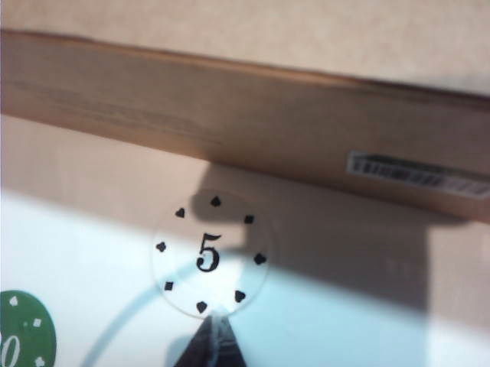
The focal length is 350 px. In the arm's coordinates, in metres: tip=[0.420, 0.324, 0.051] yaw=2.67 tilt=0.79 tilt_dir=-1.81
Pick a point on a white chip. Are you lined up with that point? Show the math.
White chip: at (207, 255)
Where the gripper would land if it went straight down: (227, 312)
Gap right in the picture ≈ -0.007 m
Gap up in the picture ≈ 0.016 m
Picture right, in the arm's axes = (cos(yaw), sin(yaw)) = (cos(2.67), sin(2.67)) = (-0.891, 0.454)
Picture up, in the arm's axes = (-sin(yaw), cos(yaw)) = (-0.454, -0.891)
Move = gap right × picture right + gap up × picture up = -0.007 × (-0.891, 0.454) + 0.016 × (-0.454, -0.891) = (-0.001, -0.017) m
Target = tip + move = (0.420, 0.324) + (-0.001, -0.017) = (0.419, 0.307) m
Distance to move = √((-0.001)² + (-0.017)²) = 0.017 m
Lined up (within 0.02 m)? 0.017 < 0.02, so yes
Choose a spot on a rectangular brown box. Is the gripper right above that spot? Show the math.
Rectangular brown box: at (229, 106)
Where the gripper would land if it went straight down: (227, 312)
Gap right in the picture ≈ 0.015 m
Gap up in the picture ≈ 0.041 m
Picture right, in the arm's axes = (cos(yaw), sin(yaw)) = (cos(2.67), sin(2.67)) = (-0.891, 0.454)
Picture up, in the arm's axes = (-sin(yaw), cos(yaw)) = (-0.454, -0.891)
Move = gap right × picture right + gap up × picture up = 0.015 × (-0.891, 0.454) + 0.041 × (-0.454, -0.891) = (-0.032, -0.030) m
Target = tip + move = (0.420, 0.324) + (-0.032, -0.030) = (0.388, 0.294) m
Distance to move = √((-0.032)² + (-0.030)²) = 0.044 m
Lined up (within 0.02 m)? 0.044 ≥ 0.02, so no
